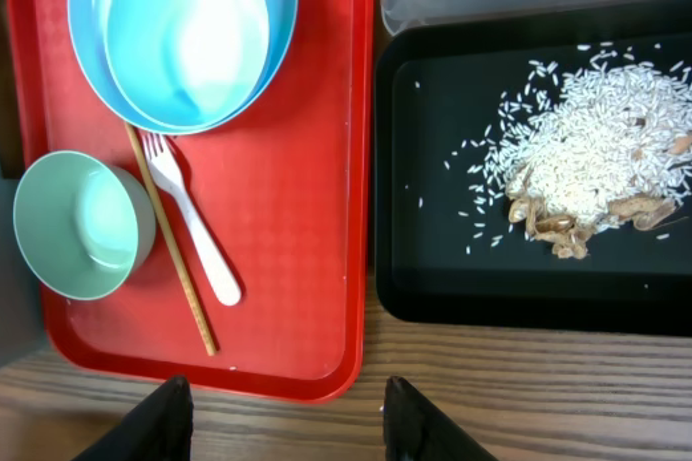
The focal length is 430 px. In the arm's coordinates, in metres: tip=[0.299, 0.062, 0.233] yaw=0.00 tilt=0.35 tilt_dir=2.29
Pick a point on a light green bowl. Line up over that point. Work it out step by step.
Light green bowl: pixel (83, 206)
Where the gripper would land: (362, 236)
Error right in the image ≈ -0.246 m
Error up in the image ≈ 0.013 m
Image right, in the arm's axes = (cos(yaw), sin(yaw)) = (cos(0.00), sin(0.00)) = (1.000, 0.000)
Image up, in the arm's axes = (-sin(yaw), cos(yaw)) = (0.000, 1.000)
Move = error right × image right + error up × image up = -0.246 × (1.000, 0.000) + 0.013 × (0.000, 1.000) = (-0.246, 0.013) m
Goal = tip + move = (0.299, 0.062) + (-0.246, 0.013) = (0.053, 0.075) m
Distance to move = √((-0.246)² + 0.013²) = 0.246 m
Lined up to begin with (within 0.02 m)? 0.246 ≥ 0.02, so no
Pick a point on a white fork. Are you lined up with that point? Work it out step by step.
White fork: pixel (165, 170)
Where the gripper would land: (362, 236)
Error right in the image ≈ -0.159 m
Error up in the image ≈ 0.045 m
Image right, in the arm's axes = (cos(yaw), sin(yaw)) = (cos(0.00), sin(0.00)) = (1.000, 0.000)
Image up, in the arm's axes = (-sin(yaw), cos(yaw)) = (0.000, 1.000)
Move = error right × image right + error up × image up = -0.159 × (1.000, 0.000) + 0.045 × (0.000, 1.000) = (-0.159, 0.045) m
Goal = tip + move = (0.299, 0.062) + (-0.159, 0.045) = (0.140, 0.107) m
Distance to move = √((-0.159)² + 0.045²) = 0.165 m
Lined up (within 0.02 m)? 0.165 ≥ 0.02, so no
